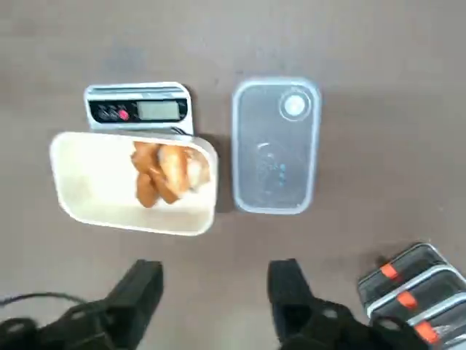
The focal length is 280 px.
(1) How do I get the cream rounded-rectangular bowl @ <95, 171> to the location of the scale @ <144, 106>? Answer in camera directions: left/right, up/down, forward/back. Report lengths in meters. Round it. Positive means right and up and forward.
Solution: (+0.08, +0.09, -0.02)
(2) Please say whether the cream rounded-rectangular bowl @ <95, 171> is too wide for gripper fingers that open to 0.058 metres.
Solution: yes
